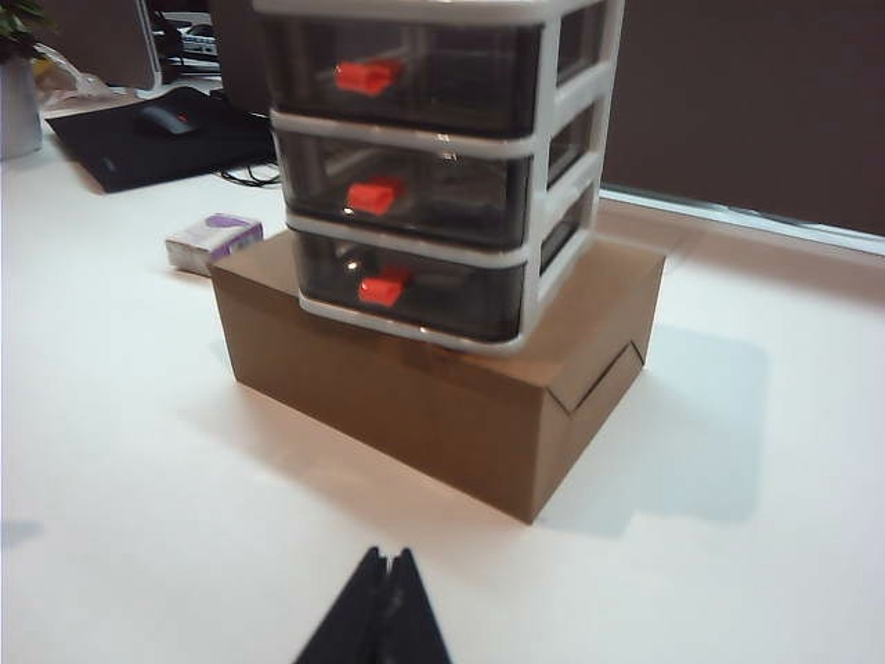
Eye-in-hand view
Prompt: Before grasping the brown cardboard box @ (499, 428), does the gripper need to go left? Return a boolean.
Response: false

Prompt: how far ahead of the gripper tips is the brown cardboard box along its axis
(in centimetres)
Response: 17.8 cm

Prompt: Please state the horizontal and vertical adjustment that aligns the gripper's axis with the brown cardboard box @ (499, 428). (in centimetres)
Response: right 3.0 cm and down 12.2 cm

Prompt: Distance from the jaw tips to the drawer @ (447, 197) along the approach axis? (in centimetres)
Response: 20.0 cm

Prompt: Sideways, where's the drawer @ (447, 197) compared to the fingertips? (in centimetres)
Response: right 0.3 cm

